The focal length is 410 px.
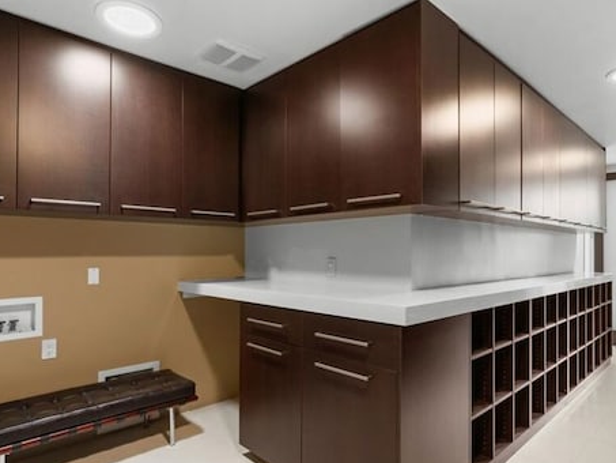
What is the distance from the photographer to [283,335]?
216 cm

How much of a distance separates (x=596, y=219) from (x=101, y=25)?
496 cm

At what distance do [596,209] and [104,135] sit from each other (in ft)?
16.0

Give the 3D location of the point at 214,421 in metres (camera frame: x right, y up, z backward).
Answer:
(-0.69, -1.40, -2.96)

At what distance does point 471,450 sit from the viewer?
209 cm

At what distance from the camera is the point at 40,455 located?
2.45 metres

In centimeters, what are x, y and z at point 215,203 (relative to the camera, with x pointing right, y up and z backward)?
(-68, 20, -303)

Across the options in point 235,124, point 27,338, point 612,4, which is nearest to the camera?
point 612,4

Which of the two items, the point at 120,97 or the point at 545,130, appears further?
the point at 545,130

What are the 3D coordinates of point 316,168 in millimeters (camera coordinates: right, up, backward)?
(51, 386, -2529)

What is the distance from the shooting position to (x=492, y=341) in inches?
88.4

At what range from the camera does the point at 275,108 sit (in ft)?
9.41

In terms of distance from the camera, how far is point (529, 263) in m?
3.67

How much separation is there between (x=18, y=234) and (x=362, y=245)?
209 centimetres

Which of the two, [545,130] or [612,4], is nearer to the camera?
[612,4]

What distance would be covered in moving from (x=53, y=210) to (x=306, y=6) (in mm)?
1777

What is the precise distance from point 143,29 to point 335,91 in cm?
113

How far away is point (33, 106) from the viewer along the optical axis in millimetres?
2260

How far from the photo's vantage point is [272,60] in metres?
2.71

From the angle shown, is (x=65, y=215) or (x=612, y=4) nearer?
(x=612, y=4)

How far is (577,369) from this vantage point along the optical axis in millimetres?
3552

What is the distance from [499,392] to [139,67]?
3002 millimetres

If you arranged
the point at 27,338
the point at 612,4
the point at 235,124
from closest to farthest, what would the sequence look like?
the point at 612,4, the point at 27,338, the point at 235,124
